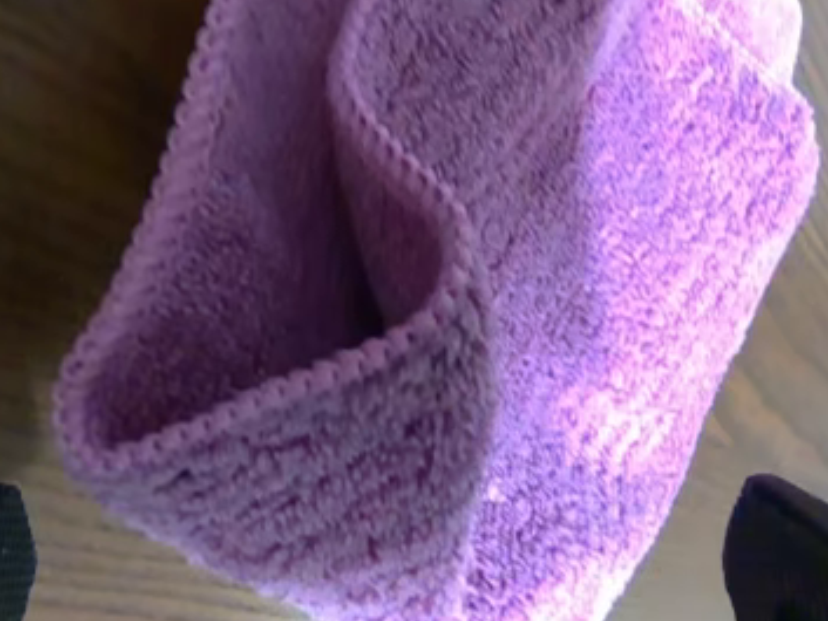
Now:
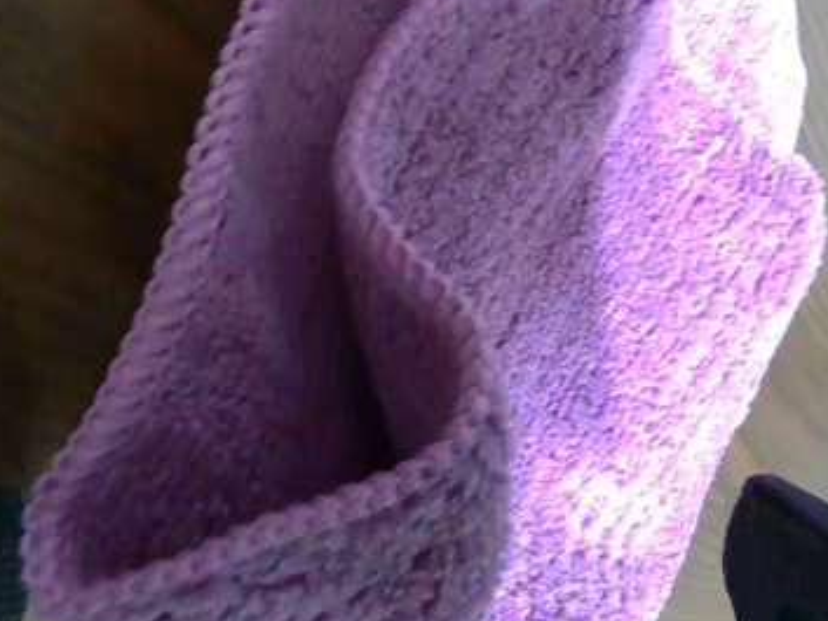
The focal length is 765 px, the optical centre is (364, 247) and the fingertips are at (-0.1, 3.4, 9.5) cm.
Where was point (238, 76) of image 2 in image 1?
out of view
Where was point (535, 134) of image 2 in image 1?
[523, 58]
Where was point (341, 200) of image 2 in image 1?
[335, 111]
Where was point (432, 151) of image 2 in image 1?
[423, 72]
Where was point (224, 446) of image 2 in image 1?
[229, 331]
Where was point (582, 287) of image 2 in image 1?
[577, 212]
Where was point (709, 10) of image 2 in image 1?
out of view
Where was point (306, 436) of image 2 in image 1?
[307, 333]
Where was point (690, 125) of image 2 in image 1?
[681, 55]
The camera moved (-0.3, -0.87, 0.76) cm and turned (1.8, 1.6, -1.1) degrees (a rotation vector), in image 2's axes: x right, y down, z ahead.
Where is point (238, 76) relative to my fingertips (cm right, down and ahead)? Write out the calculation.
Same point in image 1: out of view, so can't triangulate
Depth by eye ≈ 7.7 cm
Right of the camera = (x − centre x) × depth / focal length = (238 − 364) × 7.7 / 765 = -1.3 cm
Down from the camera = (y − centre y) × depth / focal length = (76 − 247) × 7.7 / 765 = -1.7 cm
From the fingertips = (right, down, depth) − fingertips = (-1.3, -1.7, 7.7) − (-0.1, 3.4, 9.5) = (-1.2, -5.1, -1.8) cm
Would closing now pinch that exact spot? no
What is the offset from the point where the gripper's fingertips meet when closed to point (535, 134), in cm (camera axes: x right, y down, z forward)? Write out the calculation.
Same point in image 1: (523, 58)
Lens distortion: small
Without the rotation = (523, 58) rotated by (-1.8, -1.6, 1.1) degrees = (503, 87)
Parallax in y = 87 − 134 = -47 px
Pixels from centre = 87 − 247 = -160 px
Depth = (focal length × move down − pixels from centre × move ahead) / parallax = (765 × (-0.87) − (-160) × 0.76) / (-47) = (-665.55 − (-121.6)) / (-47) = -543.95 / (-47) = 11.6 cm
Right of the camera = (x − centre x) × depth / focal length = (535 − 364) × 11.6 / 765 = 2.6 cm
Down from the camera = (y − centre y) × depth / focal length = (134 − 247) × 11.6 / 765 = -1.7 cm
From the fingertips = (right, down, depth) − fingertips = (2.6, -1.7, 11.6) − (-0.1, 3.4, 9.5) = (2.7, -5.1, 2.1) cm
Would closing now pinch that exact spot? no
